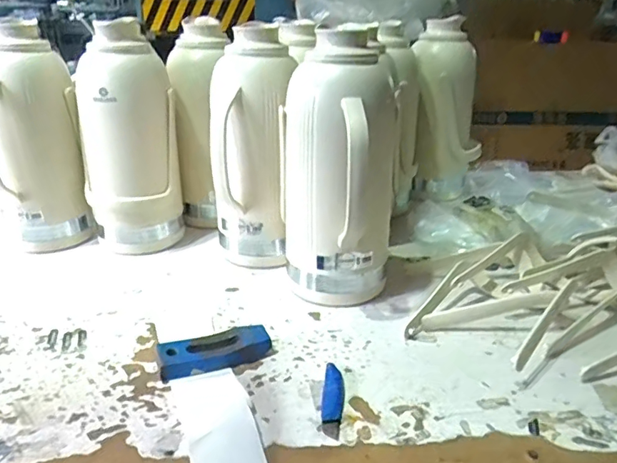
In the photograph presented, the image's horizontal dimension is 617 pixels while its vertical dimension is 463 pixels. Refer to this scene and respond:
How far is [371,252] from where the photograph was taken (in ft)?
2.39

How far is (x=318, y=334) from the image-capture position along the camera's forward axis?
691 mm

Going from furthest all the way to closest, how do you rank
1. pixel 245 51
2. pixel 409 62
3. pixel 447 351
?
pixel 409 62, pixel 245 51, pixel 447 351

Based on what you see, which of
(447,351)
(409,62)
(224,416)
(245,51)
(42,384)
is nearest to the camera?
(224,416)

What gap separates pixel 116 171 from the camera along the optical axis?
0.88 meters

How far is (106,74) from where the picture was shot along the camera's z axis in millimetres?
816

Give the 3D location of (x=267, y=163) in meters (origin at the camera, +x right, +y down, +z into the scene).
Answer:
(-0.064, -0.105, 0.803)

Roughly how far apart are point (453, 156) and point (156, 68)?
61.9 centimetres

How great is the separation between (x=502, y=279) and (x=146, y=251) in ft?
2.03

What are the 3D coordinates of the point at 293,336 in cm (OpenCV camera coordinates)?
(-2.0, 13.9, 68.7)

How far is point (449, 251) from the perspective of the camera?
0.89 metres

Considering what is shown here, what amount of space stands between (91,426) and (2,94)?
1.792ft

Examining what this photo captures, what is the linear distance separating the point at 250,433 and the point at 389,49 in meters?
0.64

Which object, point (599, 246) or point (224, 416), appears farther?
point (599, 246)

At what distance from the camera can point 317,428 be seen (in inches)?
21.11

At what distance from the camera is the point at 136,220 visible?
2.971ft

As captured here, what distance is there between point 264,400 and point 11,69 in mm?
644

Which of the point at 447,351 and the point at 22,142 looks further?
the point at 22,142

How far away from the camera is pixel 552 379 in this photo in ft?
1.98

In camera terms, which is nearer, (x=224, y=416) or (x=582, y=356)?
(x=224, y=416)

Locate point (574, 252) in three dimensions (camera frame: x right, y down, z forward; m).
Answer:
(0.434, 0.034, 0.844)

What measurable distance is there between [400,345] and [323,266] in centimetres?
15.9

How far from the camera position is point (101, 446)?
51.2 cm
